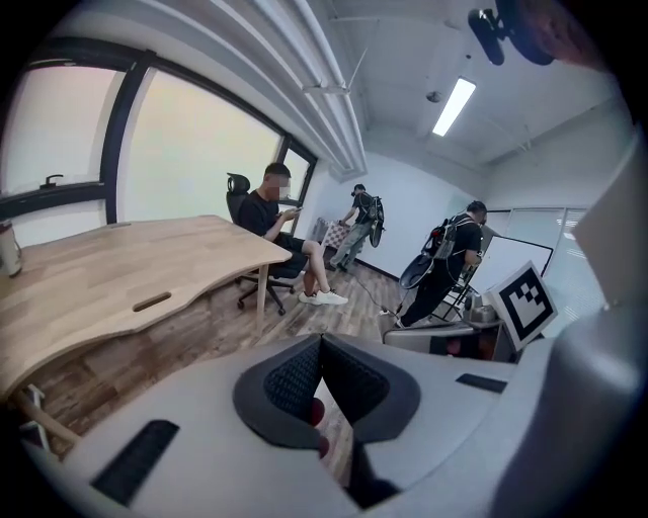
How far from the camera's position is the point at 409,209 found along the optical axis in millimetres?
2902

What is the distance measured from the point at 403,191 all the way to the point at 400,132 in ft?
4.652

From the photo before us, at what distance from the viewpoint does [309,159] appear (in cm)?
225.6

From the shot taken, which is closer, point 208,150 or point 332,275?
point 208,150

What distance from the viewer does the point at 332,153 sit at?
7.365 ft

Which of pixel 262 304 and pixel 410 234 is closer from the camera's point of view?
pixel 262 304

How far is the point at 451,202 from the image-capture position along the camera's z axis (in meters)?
2.541

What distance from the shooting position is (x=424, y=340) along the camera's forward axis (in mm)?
125

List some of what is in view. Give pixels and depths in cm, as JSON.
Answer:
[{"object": "seated person", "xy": [275, 224], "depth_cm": 106.5}]

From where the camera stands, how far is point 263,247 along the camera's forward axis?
0.818 m

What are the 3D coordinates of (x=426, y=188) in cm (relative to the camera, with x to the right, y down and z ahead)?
(224.7, -151.5, 268.1)

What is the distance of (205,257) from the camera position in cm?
53.6

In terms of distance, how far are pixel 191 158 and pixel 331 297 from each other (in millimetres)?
1636

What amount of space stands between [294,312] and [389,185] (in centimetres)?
312.2

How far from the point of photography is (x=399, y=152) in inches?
106.29

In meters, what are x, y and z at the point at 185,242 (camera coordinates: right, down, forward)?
(-0.619, -0.082, 0.568)

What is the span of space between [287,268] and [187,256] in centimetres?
79.4

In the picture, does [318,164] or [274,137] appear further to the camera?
[318,164]
